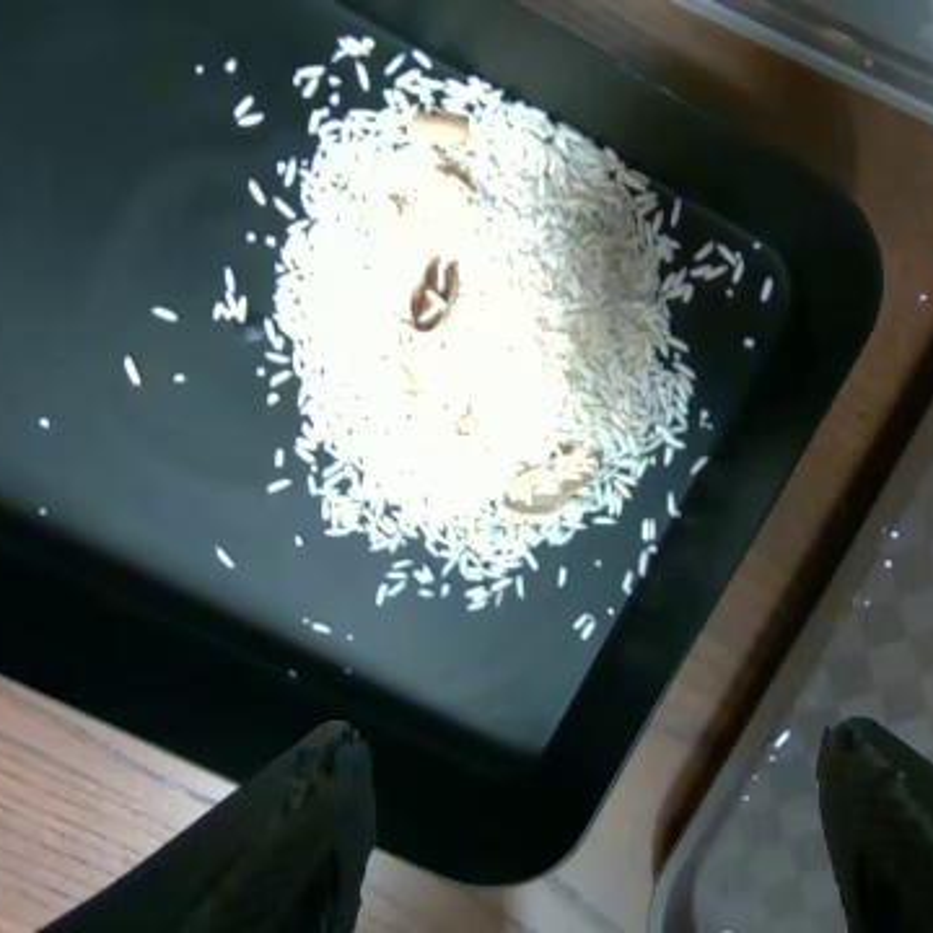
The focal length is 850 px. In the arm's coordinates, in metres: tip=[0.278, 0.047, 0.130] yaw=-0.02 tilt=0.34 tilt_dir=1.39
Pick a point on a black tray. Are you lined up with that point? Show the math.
Black tray: pixel (22, 208)
Going straight down, the gripper lands at: (558, 531)
Error right in the image ≈ -0.138 m
Error up in the image ≈ 0.083 m
Image right, in the arm's axes = (cos(yaw), sin(yaw)) = (cos(-0.02), sin(-0.02)) = (1.000, -0.020)
Image up, in the arm's axes = (-sin(yaw), cos(yaw)) = (0.020, 1.000)
Move = error right × image right + error up × image up = -0.138 × (1.000, -0.020) + 0.083 × (0.020, 1.000) = (-0.136, 0.086) m
Target = tip + move = (0.278, 0.047) + (-0.136, 0.086) = (0.142, 0.133) m
Length of the move = √((-0.136)² + 0.086²) = 0.161 m
Lined up (within 0.02 m)? 0.161 ≥ 0.02, so no
